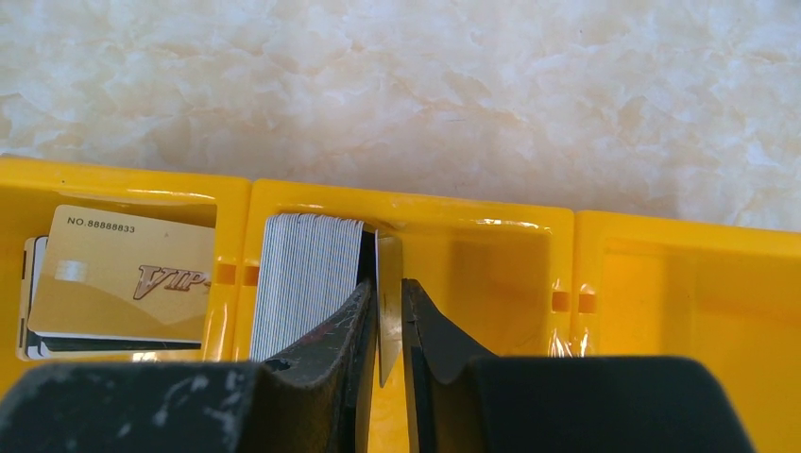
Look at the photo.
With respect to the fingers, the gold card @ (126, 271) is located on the left.
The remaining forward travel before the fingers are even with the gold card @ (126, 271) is 2 cm.
